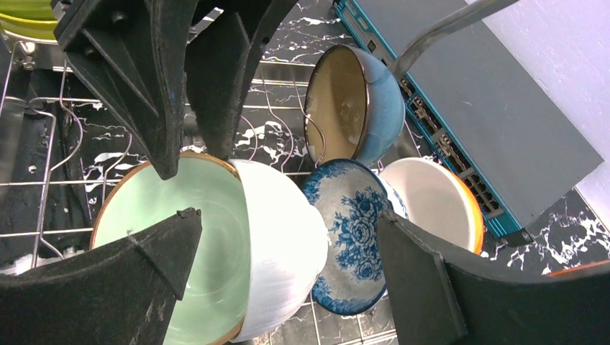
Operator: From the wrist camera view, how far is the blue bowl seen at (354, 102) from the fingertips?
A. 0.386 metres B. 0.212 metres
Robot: B
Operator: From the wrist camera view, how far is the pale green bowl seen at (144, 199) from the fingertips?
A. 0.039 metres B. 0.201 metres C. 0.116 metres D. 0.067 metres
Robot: C
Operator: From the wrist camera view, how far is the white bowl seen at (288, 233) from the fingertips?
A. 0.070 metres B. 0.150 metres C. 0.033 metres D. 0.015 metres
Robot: C
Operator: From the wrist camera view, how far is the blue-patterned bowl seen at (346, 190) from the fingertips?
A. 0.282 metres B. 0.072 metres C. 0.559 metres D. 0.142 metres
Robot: D
